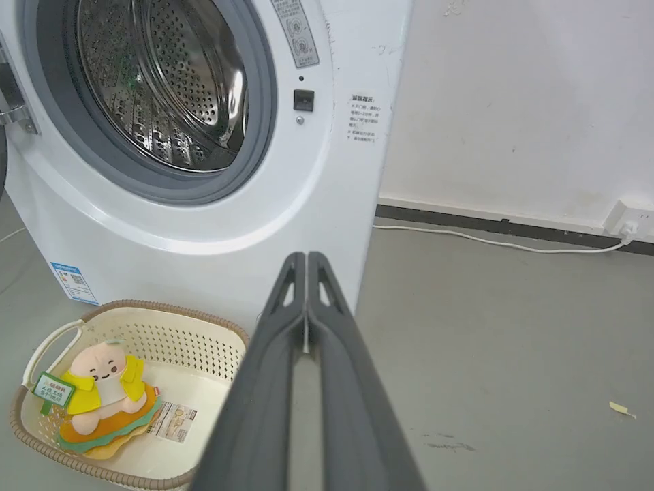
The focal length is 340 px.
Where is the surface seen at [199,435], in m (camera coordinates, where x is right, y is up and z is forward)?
(-0.204, -0.304, 0.515)

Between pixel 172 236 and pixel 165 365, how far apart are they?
0.250 metres

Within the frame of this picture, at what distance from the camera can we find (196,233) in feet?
1.640

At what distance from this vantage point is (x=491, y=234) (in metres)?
0.989

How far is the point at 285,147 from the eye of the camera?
15.53 inches

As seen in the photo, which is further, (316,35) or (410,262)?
(410,262)

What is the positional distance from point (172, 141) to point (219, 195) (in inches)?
5.45

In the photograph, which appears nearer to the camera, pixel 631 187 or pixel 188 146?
pixel 188 146

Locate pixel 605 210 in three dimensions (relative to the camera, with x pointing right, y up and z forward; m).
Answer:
(0.724, 0.092, 0.911)

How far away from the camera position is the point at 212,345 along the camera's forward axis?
0.549m

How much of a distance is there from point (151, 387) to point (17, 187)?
1.282 ft

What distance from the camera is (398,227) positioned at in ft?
3.258

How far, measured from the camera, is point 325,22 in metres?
0.298

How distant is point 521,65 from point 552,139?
19.5 cm

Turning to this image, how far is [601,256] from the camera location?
3.137ft

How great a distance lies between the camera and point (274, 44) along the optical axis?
12.94 inches

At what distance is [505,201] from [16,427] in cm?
108.2

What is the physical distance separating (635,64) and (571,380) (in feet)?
2.156

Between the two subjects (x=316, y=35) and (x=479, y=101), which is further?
(x=479, y=101)

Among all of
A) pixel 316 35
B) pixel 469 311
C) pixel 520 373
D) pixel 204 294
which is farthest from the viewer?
pixel 469 311

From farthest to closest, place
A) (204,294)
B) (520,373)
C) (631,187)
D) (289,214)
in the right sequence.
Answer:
(631,187) > (520,373) > (204,294) > (289,214)

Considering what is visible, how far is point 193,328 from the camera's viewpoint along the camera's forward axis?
538mm

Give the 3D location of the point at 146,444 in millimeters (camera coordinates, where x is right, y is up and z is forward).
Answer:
(-280, -310, 490)
